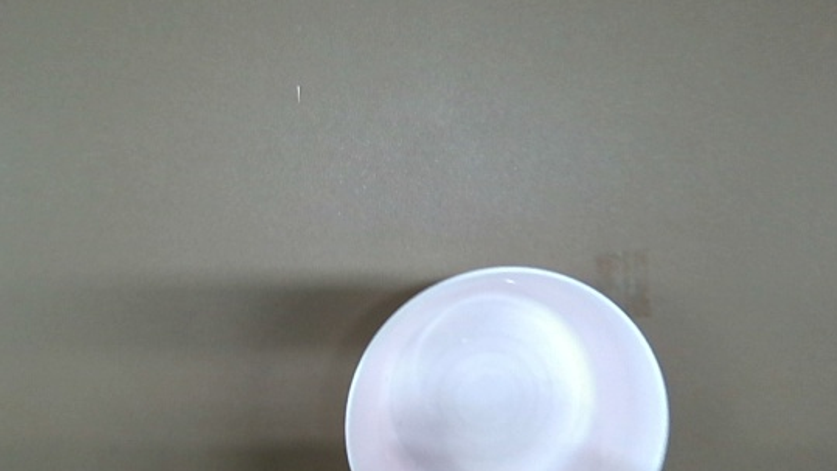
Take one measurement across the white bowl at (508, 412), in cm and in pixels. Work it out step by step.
Real size ≈ 11.6 cm
Opposite edges: (347, 424), (666, 424)
Size in the image = 666 − 347 = 319 px
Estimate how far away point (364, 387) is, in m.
0.23
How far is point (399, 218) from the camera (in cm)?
25.5
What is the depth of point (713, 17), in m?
0.24
